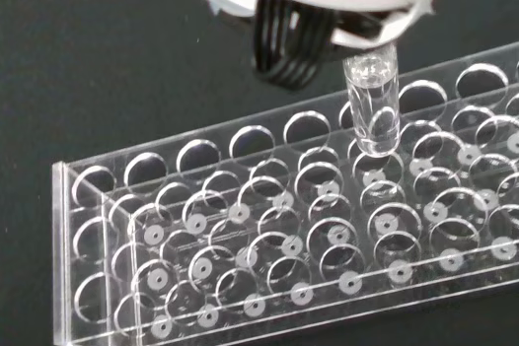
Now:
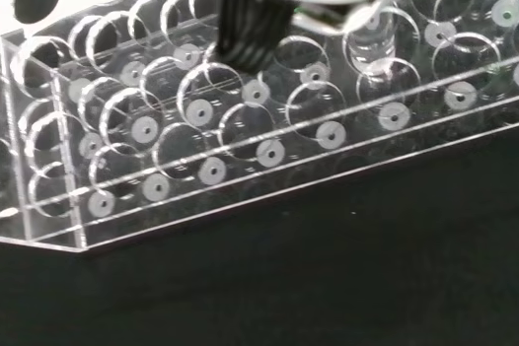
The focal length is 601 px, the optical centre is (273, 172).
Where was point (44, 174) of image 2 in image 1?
[124, 302]
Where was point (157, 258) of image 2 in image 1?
out of view
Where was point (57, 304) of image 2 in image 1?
out of view
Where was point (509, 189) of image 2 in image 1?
[490, 338]
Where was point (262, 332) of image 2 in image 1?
out of view
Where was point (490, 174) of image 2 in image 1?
[475, 324]
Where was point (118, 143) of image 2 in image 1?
[184, 280]
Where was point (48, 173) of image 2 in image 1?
[127, 301]
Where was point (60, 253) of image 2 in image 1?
out of view
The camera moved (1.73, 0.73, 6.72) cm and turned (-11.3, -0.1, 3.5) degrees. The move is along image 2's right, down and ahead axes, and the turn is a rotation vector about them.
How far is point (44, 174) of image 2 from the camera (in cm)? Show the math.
In image 1: (124, 302)
Lens distortion: small
Corrected for the turn = (124, 302) rotated by (11.3, 0.1, -3.5) degrees = (133, 190)
Parallax in x = 133 - 44 = 89 px
Pixels from centre = 133 - 273 = -140 px
Depth = (focal length · move right - pixels from centre · move ahead) / parallax = (601 · 1.73 - (-140) · 6.72) / 89 = (1039.73 - (-940.8)) / 89 = 1980.53 / 89 = 22.3 cm
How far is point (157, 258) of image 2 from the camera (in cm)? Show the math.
In image 1: out of view, so can't triangulate
Depth ≈ 23.6 cm
